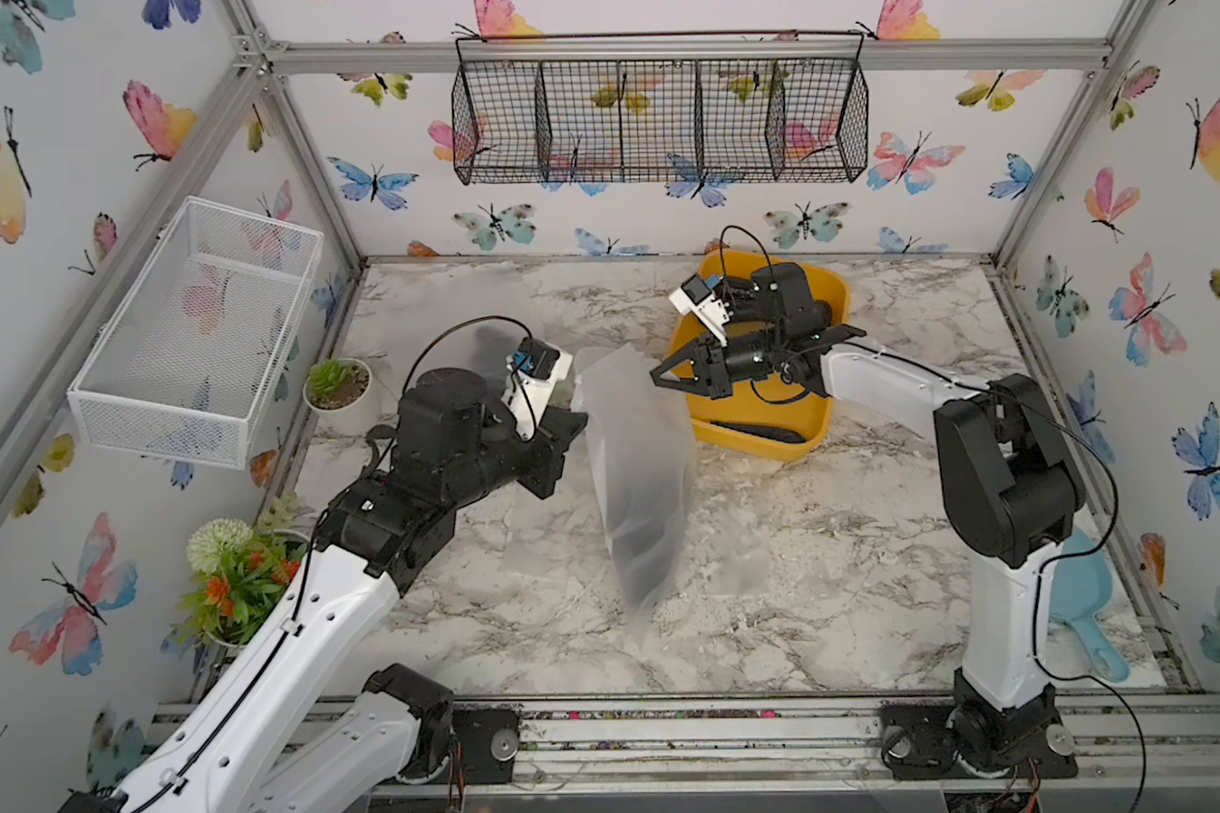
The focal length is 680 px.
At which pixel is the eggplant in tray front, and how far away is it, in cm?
(789, 437), 96.1 cm
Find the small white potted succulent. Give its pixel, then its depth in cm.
(334, 391), 94.7 cm
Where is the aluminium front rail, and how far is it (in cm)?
(808, 747), 76.4 cm
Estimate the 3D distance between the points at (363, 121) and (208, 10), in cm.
23.2
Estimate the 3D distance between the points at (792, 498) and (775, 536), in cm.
6.1
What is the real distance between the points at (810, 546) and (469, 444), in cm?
53.1
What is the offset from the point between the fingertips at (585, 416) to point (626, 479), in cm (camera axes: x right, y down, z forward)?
4.3, 7.9, 4.3
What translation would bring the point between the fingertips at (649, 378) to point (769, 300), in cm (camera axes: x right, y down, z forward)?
14.0, -9.6, -6.6
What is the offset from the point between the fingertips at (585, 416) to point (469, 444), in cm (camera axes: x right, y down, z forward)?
-8.3, 0.1, -16.5
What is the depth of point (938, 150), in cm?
111.2
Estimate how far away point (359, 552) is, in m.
0.499
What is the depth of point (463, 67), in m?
0.941
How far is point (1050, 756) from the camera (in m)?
0.742
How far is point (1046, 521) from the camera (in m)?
0.542
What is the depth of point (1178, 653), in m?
0.860
